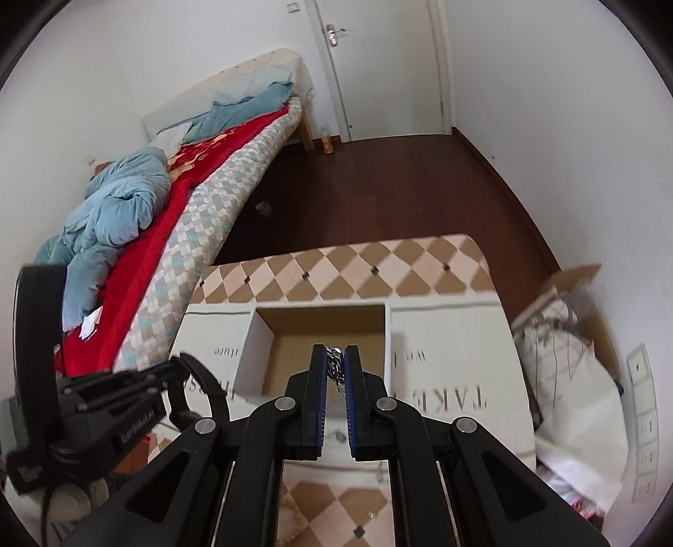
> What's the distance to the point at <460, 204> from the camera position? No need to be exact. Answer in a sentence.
The image puts the point at <460, 204> at a depth of 46 inches.
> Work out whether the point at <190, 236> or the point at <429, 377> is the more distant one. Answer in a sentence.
Out of the point at <190, 236> and the point at <429, 377>, the one further from the camera is the point at <190, 236>.
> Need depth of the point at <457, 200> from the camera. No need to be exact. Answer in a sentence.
The point at <457, 200> lies at roughly 47 inches from the camera.
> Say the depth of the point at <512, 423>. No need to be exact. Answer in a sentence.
The point at <512, 423> has a depth from the camera of 9 inches.
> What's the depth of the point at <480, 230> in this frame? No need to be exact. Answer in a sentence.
The point at <480, 230> lies at roughly 41 inches from the camera.
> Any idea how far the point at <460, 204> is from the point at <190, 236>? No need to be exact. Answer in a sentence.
The real-world distance between the point at <460, 204> and the point at <190, 236> is approximately 47 inches.
